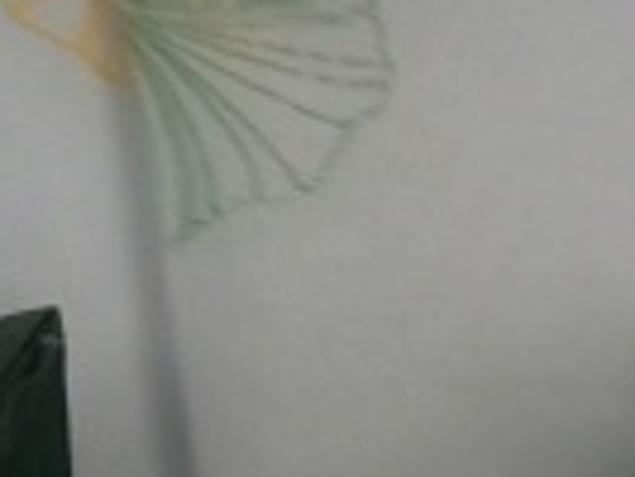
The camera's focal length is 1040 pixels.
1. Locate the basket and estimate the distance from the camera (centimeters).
not in the image
2. What's the distance to the spot at (35, 226) from the camera position (centimeters)?
11.2 centimeters
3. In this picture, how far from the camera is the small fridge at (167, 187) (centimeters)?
not found
4. Guess how far the cloth at (441, 107) is from the lens. Report lengths in centimeters.
12.3 centimeters
5. How far away does the spot at (183, 436) sit from the point where this was shot (centimeters)?
10.5 centimeters
